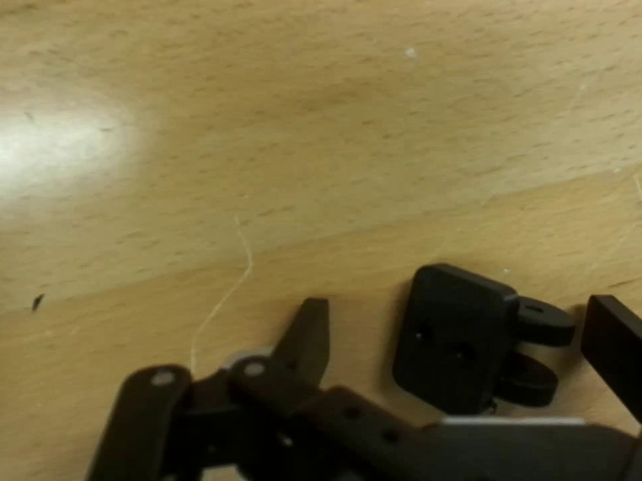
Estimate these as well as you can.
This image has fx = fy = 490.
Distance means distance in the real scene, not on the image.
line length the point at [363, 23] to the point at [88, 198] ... 9.1 cm
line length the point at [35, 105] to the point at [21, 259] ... 4.4 cm
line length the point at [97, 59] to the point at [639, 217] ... 16.6 cm
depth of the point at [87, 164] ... 14.3 cm
